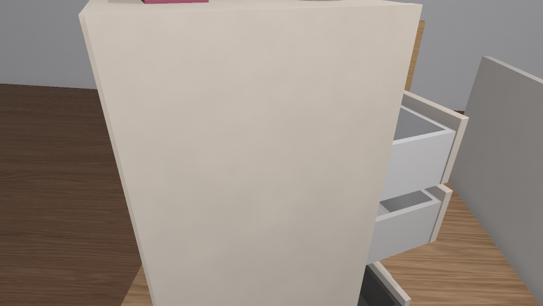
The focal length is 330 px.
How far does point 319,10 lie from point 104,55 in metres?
0.145

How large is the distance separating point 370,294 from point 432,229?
22.6cm

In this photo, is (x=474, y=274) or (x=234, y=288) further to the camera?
(x=474, y=274)

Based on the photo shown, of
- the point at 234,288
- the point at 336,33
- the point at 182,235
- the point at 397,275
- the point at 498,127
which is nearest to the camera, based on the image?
the point at 336,33

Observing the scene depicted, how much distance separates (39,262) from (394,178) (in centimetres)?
196.1

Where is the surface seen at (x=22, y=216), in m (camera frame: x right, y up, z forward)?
(-1.532, -0.390, 2.012)

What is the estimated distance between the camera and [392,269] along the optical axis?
74.1 centimetres

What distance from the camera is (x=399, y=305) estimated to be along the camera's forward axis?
22.01 inches

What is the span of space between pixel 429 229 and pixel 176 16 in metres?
0.443

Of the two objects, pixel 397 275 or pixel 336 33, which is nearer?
pixel 336 33

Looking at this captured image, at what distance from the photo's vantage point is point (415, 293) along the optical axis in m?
0.686

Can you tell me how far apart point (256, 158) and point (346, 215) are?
0.450 ft

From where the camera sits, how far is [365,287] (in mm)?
641

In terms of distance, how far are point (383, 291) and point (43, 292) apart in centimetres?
164.8

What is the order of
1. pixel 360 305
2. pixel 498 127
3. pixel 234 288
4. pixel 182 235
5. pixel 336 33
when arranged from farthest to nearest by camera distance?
1. pixel 498 127
2. pixel 360 305
3. pixel 234 288
4. pixel 182 235
5. pixel 336 33

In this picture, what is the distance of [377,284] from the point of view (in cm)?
60.3

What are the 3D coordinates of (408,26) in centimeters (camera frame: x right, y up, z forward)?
(11.3, 10.4, 26.9)

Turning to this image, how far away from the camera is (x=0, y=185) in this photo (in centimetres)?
229.2

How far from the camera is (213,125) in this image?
242 mm

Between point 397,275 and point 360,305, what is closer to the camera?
point 360,305

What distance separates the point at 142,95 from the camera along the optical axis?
0.213 m

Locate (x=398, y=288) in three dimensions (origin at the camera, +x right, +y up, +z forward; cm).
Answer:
(22.1, -23.5, 56.9)

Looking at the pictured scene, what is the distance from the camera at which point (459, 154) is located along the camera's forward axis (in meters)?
0.995
